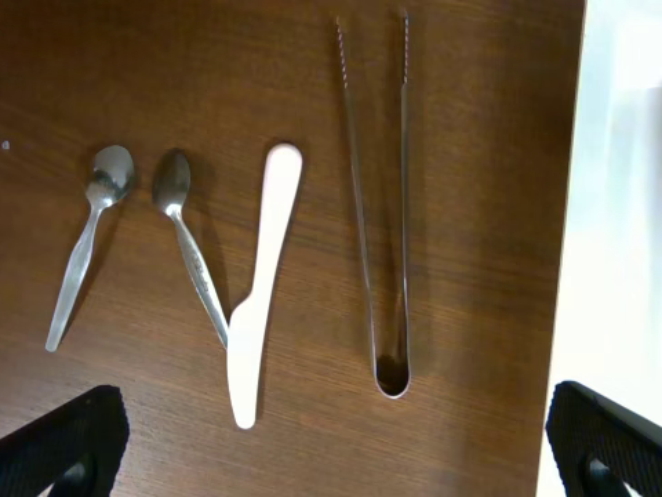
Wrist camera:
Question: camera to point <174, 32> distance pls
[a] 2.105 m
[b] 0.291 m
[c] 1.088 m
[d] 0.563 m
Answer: [b] 0.291 m

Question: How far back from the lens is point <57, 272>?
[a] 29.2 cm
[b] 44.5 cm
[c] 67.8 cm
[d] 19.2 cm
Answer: [a] 29.2 cm

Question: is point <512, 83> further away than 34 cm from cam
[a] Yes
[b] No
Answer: [b] No

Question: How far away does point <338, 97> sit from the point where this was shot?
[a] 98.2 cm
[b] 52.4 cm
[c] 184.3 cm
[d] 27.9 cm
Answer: [d] 27.9 cm

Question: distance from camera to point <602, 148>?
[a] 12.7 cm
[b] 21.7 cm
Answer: [b] 21.7 cm

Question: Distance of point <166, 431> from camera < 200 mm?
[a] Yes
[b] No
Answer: [b] No

